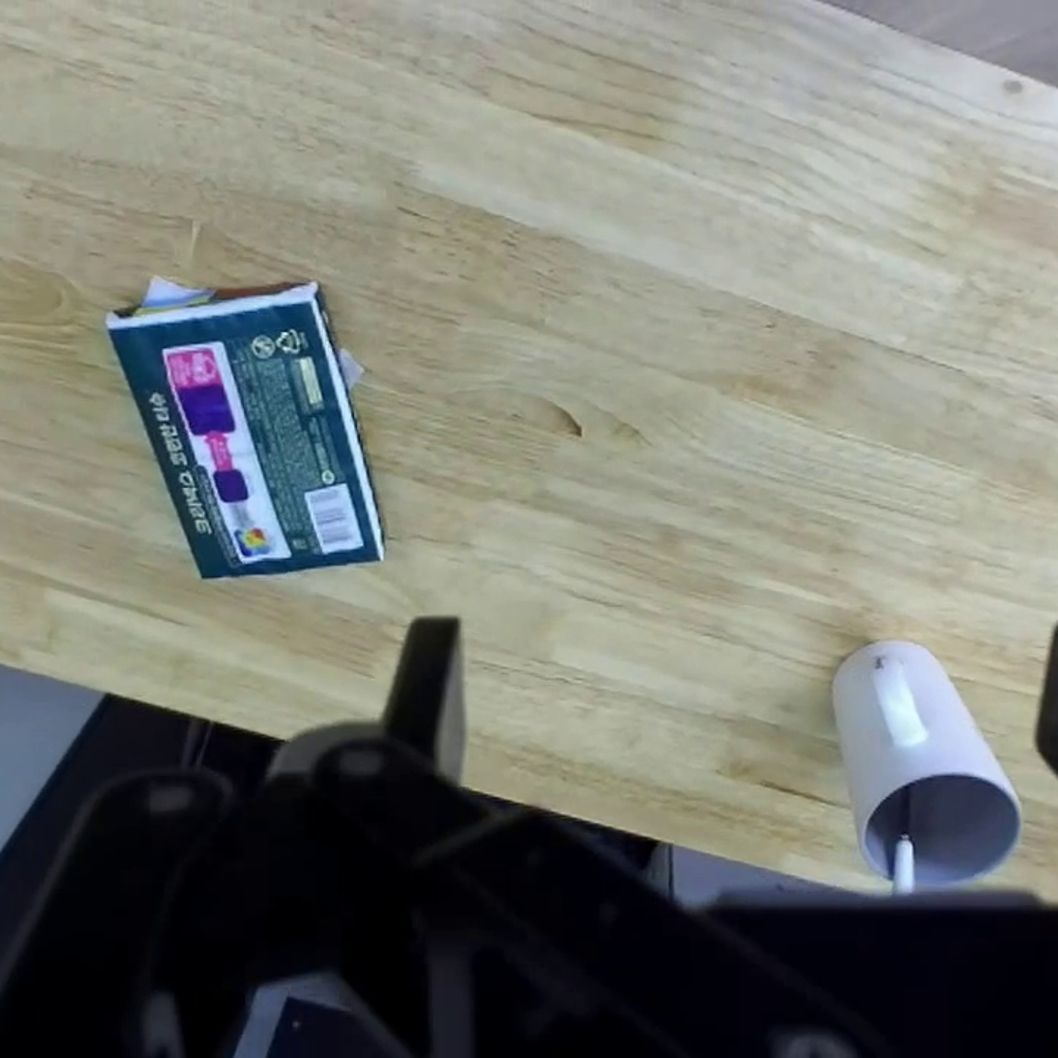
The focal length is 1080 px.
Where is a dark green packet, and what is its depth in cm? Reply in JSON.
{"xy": [252, 443], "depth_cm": 57.8}
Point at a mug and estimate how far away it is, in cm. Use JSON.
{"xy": [917, 719], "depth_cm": 56.0}
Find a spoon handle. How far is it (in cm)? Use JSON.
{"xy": [905, 864], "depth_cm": 57.9}
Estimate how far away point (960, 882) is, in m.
0.584
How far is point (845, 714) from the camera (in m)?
0.638
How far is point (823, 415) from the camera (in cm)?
58.9
